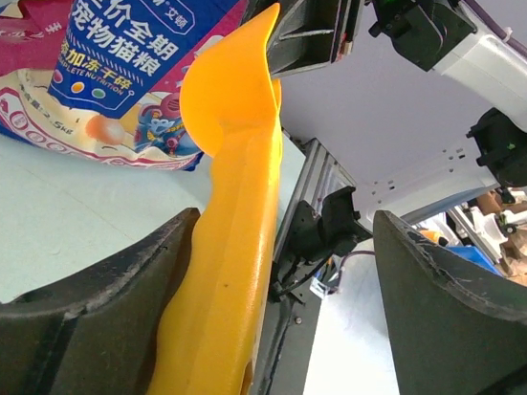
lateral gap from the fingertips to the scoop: Left: 0.017 m.
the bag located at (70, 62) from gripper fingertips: 0.286 m.
